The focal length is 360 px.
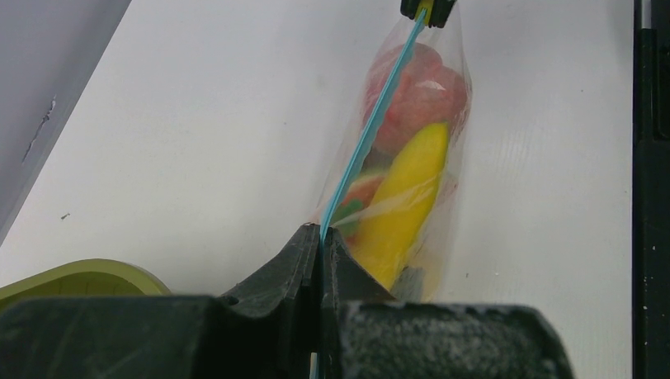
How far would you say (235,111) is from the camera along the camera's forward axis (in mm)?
455

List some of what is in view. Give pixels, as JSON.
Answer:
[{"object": "thin light-blue zipper strip", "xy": [367, 131]}]

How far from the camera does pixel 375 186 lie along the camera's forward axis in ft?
0.612

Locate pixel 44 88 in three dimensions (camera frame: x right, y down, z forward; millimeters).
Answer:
(-408, -141, 496)

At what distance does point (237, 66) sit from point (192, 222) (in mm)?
217

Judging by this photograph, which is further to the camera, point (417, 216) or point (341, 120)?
point (341, 120)

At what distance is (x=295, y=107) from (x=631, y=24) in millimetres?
405

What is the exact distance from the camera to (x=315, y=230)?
0.436 ft

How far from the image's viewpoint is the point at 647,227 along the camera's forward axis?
339mm

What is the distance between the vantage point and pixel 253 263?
38.3 cm

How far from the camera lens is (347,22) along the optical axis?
1.562 feet

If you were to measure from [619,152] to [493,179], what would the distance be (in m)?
0.130

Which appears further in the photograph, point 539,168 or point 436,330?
point 539,168

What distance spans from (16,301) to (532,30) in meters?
0.560

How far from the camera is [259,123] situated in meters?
0.443

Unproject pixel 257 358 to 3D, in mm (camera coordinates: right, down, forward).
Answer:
(-11, 25, 52)

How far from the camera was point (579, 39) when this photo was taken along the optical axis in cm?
41.8

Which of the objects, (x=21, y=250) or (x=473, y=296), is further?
(x=21, y=250)
